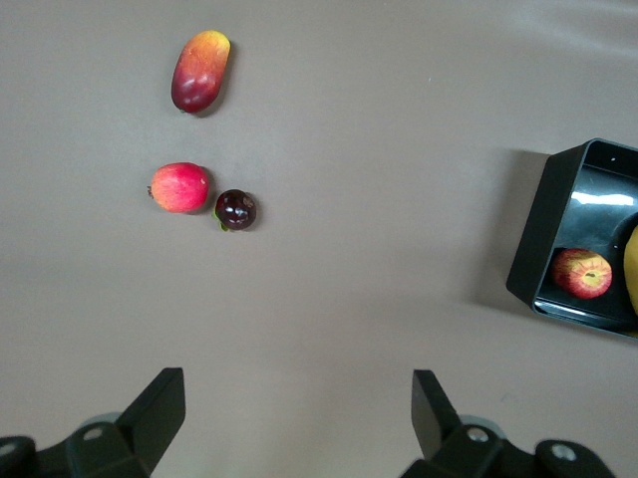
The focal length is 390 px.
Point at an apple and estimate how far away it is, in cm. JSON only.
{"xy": [581, 271], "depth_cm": 54.7}
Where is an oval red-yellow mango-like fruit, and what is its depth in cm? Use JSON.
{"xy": [200, 67], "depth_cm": 53.0}
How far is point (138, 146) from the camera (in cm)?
59.5
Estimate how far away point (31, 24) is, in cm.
57.4
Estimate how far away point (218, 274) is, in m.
0.62
